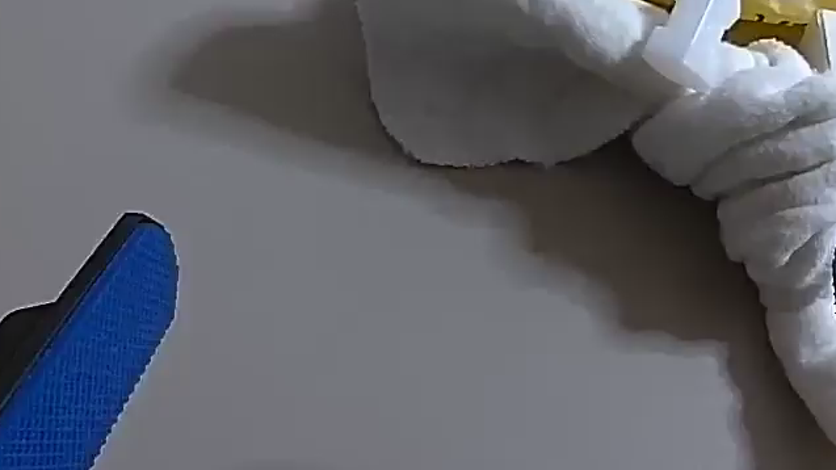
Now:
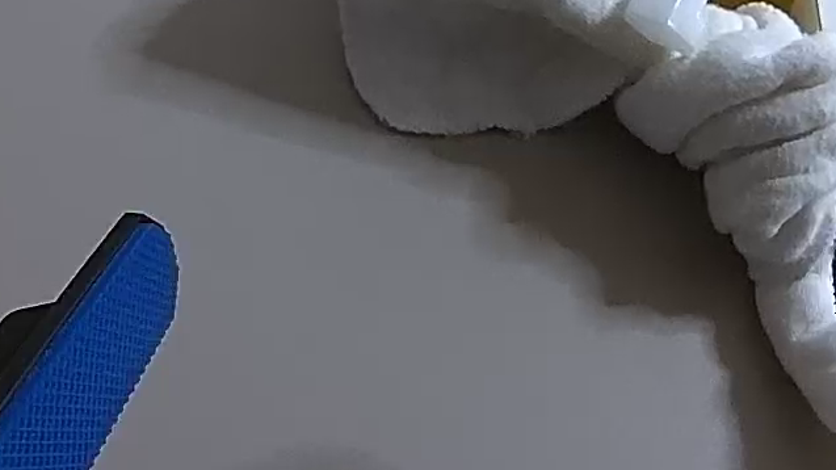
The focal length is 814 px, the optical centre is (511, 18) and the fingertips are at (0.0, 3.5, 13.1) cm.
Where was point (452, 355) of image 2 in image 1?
[468, 376]
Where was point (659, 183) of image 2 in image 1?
[675, 214]
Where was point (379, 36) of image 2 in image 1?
[404, 71]
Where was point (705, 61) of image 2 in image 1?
[720, 97]
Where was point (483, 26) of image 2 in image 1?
[503, 61]
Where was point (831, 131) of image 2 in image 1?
out of view
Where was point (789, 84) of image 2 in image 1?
[799, 120]
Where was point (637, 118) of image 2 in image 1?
[654, 152]
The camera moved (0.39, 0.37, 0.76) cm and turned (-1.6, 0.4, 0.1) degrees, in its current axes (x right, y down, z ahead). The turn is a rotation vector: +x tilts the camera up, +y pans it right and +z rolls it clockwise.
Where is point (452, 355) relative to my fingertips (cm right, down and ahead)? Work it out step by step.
In image 1: (468, 376)
Lens distortion: too large to triangulate
Estimated depth ≈ 16.7 cm
Right of the camera ≈ -1.3 cm
Down from the camera ≈ 7.4 cm
Offset = (right, down, depth) - fingertips = (-1.3, 7.4, 16.7) - (0.0, 3.5, 13.1) = (-1.3, 3.9, 3.6) cm
If I closed now, would that point be between the fingertips? no
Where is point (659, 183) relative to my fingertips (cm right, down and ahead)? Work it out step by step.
In image 1: (675, 214)
Lens distortion: small
With the camera's turn undone = (675, 214) rotated by (1.6, -0.4, -0.1) degrees = (668, 190)
Parallax in x = 668 - 659 = 9 px, too small to triangulate
Estimated depth ≈ 20.0 cm
Right of the camera ≈ 3.7 cm
Down from the camera ≈ 4.2 cm
Offset = (right, down, depth) - fingertips = (3.7, 4.2, 20.0) - (0.0, 3.5, 13.1) = (3.7, 0.7, 6.9) cm
If I closed now, would that point be between the fingertips? no
